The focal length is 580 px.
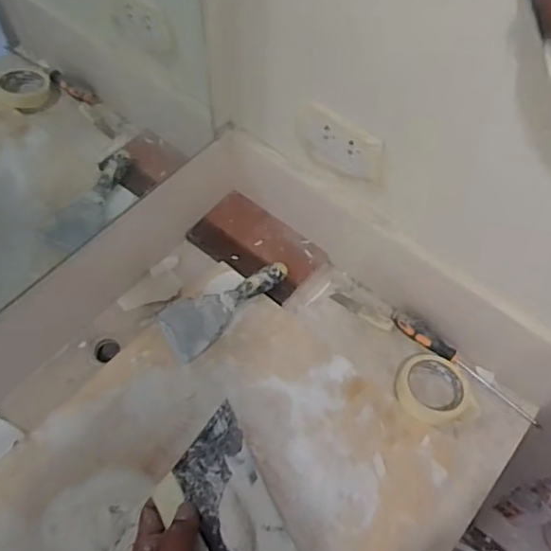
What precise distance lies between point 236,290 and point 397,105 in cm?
34.9

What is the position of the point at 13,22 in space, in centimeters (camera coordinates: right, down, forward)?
(-51.0, -49.3, 113.4)

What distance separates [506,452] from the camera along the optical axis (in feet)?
2.566

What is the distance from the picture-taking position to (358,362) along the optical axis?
0.830m

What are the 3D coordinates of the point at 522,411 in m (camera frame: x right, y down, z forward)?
(0.350, 0.193, 0.809)

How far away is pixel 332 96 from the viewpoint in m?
0.701

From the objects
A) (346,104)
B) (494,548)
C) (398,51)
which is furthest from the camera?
(494,548)

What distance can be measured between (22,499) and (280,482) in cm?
31.7

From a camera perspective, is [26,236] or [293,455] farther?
[26,236]

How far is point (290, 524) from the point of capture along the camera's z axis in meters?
0.695

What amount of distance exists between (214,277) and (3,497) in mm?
401

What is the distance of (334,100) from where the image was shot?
2.304ft

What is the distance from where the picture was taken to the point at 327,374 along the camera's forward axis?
0.814 meters

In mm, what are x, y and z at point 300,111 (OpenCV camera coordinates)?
(32, -212, 744)

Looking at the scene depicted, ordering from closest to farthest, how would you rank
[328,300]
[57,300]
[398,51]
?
1. [398,51]
2. [57,300]
3. [328,300]

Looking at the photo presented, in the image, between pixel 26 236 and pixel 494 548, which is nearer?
pixel 26 236

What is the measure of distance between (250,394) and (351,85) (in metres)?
0.417

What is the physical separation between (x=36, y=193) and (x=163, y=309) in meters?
0.331

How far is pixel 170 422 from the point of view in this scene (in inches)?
29.84

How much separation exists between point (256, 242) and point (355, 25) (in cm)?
38.5

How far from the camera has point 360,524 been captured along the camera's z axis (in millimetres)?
706

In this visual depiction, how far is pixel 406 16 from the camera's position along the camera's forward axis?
0.585 metres

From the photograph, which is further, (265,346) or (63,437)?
(265,346)
